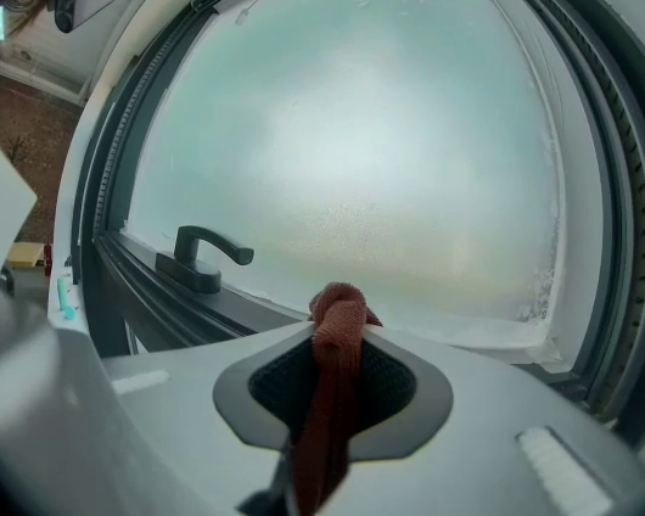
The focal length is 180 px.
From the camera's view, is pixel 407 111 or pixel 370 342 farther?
pixel 407 111

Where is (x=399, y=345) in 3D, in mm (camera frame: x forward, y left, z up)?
(78, -35, -42)

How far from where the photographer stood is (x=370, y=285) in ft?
0.507

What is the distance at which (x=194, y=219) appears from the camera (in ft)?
0.741

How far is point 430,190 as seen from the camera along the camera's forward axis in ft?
0.429

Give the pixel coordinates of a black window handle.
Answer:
(188, 251)

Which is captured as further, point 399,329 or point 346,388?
point 399,329

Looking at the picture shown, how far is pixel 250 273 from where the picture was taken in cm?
19.5

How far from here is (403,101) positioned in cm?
12.8

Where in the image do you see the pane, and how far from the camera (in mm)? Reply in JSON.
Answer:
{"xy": [439, 252], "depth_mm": 133}

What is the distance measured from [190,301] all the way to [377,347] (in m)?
0.170

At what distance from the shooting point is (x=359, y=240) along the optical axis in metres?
0.155

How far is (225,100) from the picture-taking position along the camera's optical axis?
0.204 metres

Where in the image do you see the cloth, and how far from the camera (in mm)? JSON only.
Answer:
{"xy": [336, 338], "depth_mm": 88}

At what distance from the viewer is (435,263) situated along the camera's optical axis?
0.135 metres

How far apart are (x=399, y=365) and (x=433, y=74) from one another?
0.818ft

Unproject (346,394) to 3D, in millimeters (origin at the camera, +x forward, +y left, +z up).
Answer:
(89, -11, -75)

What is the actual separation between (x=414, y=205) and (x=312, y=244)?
97 mm

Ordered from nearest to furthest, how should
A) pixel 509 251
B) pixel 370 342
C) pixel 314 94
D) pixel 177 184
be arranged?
pixel 370 342, pixel 509 251, pixel 314 94, pixel 177 184

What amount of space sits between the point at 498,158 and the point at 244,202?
0.262 meters
